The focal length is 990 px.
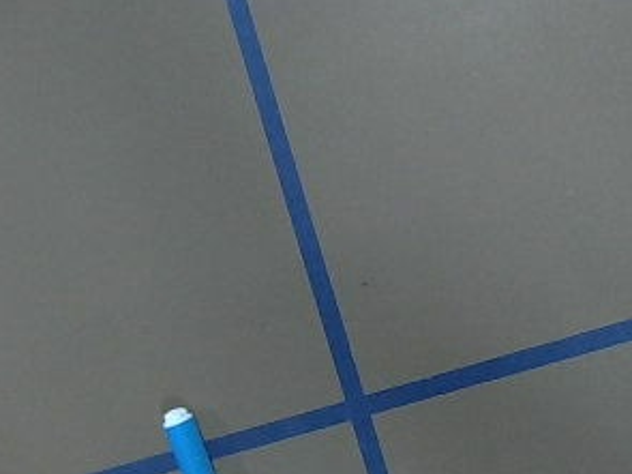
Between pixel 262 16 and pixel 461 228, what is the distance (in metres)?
0.142

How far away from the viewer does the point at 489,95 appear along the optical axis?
0.470 m

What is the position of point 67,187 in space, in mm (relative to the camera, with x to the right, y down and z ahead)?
(-124, -25, 501)

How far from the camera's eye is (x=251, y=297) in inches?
19.31

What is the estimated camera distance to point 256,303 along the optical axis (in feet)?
1.609

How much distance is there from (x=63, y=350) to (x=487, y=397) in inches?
8.35

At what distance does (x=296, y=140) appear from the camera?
0.484 metres

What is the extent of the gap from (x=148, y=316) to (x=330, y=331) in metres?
0.091

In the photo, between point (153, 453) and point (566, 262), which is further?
point (153, 453)

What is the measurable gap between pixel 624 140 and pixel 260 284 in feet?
0.620

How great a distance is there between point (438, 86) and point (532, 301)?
4.44 inches

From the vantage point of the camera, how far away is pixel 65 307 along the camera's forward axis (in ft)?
1.653

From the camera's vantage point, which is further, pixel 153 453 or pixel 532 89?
pixel 153 453

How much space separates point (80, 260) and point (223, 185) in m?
0.082

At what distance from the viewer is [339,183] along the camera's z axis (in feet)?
1.581

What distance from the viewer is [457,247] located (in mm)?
476

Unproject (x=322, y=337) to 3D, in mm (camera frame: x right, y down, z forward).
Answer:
(3, 49, 487)

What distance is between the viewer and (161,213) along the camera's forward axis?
49.5 cm

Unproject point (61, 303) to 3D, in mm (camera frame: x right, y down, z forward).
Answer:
(-128, 33, 504)

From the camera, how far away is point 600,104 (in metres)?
0.463
